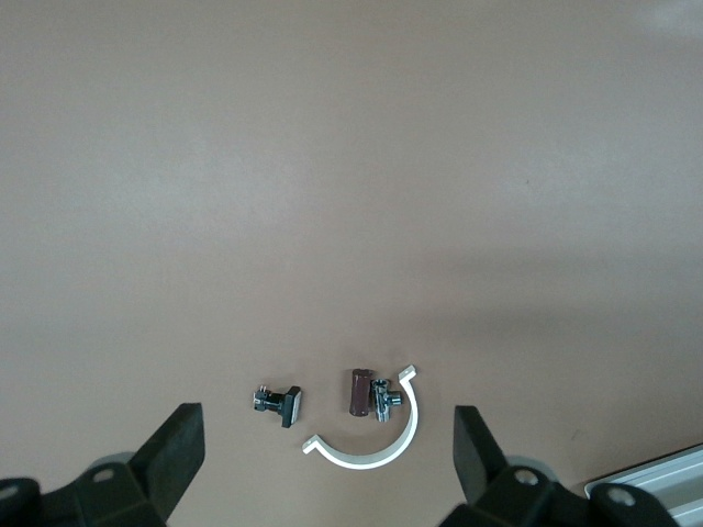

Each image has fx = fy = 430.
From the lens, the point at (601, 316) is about 61.2 cm away.
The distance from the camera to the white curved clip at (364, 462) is 61.5 cm.
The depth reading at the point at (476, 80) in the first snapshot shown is 56.9 cm.
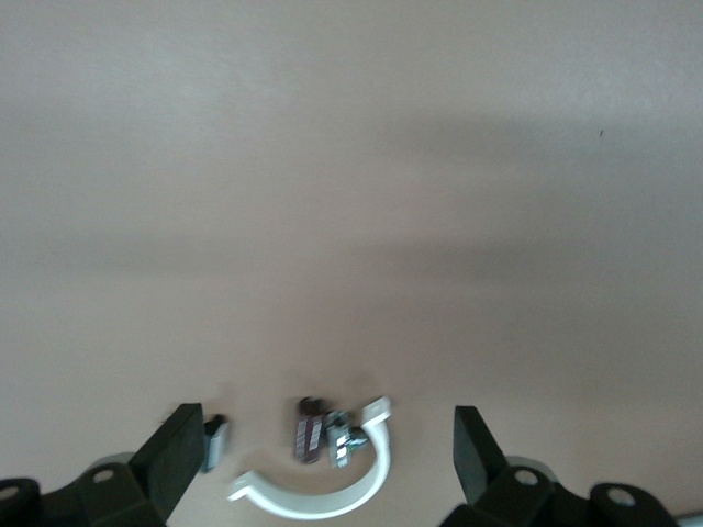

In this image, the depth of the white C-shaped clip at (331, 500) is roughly 46.7 cm.
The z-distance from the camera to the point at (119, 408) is 43.0 cm.
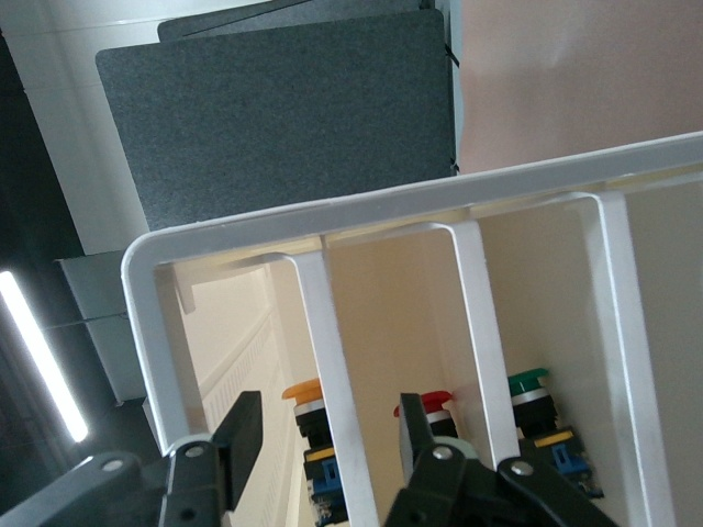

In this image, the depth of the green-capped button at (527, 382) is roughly 27.0 cm.
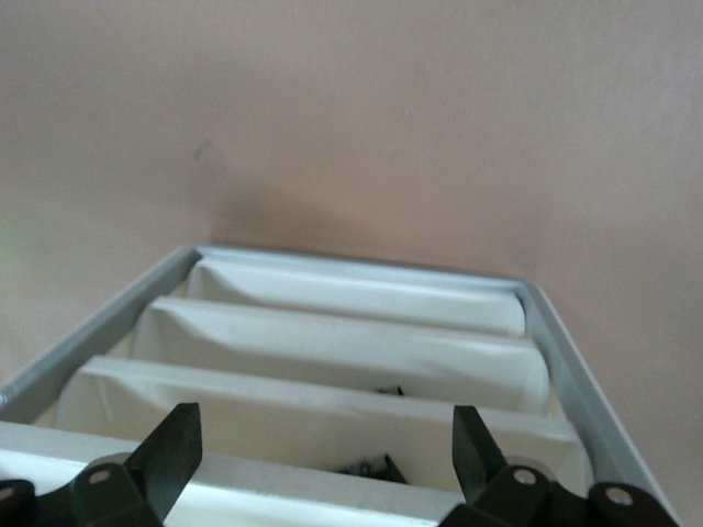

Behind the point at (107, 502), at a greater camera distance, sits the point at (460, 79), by 18.5 cm.
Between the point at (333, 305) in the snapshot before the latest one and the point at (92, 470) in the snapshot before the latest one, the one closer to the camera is the point at (92, 470) in the snapshot before the latest one.
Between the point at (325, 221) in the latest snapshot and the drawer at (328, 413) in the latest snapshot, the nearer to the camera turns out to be the drawer at (328, 413) in the latest snapshot.
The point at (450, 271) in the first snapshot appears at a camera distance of 60.0 cm.
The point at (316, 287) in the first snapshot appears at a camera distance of 59.9 cm.
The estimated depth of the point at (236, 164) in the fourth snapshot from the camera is 32.7 cm.
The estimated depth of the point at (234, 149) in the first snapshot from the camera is 57.4 cm.
